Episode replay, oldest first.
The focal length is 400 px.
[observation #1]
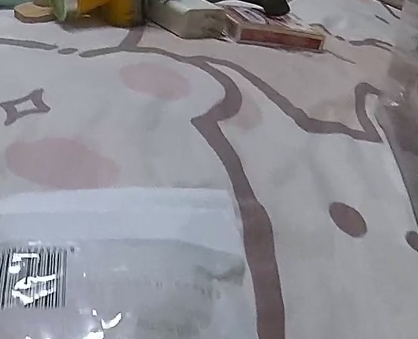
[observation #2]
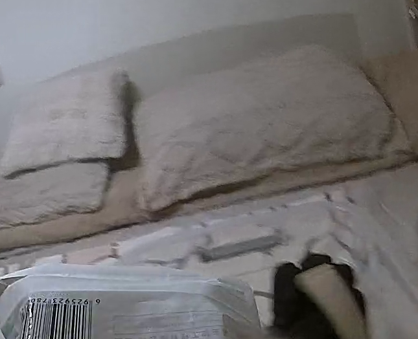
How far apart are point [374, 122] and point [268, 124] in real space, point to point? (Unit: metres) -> roughly 0.268 m
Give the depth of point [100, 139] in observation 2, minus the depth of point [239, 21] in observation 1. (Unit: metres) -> 0.776 m
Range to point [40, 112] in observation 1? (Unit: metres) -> roughly 0.183 m
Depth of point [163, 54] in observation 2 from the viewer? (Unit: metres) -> roughly 1.298 m
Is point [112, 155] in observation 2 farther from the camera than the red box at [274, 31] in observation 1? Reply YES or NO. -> YES
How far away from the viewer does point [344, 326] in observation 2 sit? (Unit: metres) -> roughly 0.217 m
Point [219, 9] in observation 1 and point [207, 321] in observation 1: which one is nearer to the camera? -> point [207, 321] in observation 1
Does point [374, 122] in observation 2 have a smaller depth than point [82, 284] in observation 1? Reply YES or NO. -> NO
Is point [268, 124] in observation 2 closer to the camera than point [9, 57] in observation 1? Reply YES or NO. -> NO
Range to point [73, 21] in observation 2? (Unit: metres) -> roughly 1.241 m
